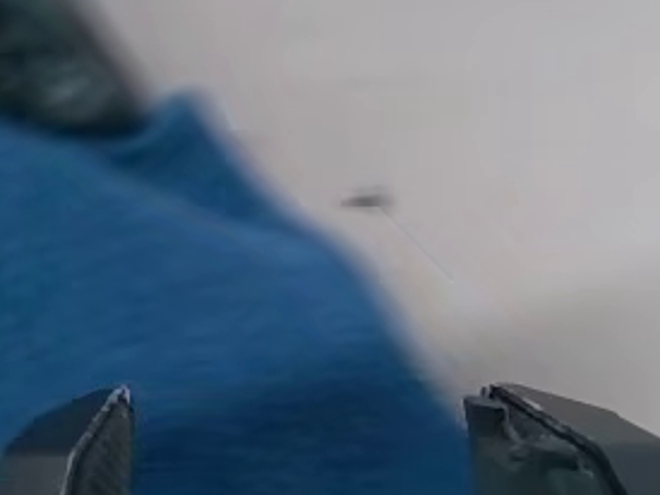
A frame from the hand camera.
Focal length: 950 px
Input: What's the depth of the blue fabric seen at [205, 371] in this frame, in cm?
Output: ~14.1 cm
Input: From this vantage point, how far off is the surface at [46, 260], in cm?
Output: ~15.4 cm
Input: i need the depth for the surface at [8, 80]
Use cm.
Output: ~16.1 cm
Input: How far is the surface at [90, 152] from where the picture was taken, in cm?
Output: ~16.8 cm
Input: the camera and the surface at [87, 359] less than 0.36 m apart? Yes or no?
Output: yes
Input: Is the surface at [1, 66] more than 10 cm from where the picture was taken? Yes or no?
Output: yes
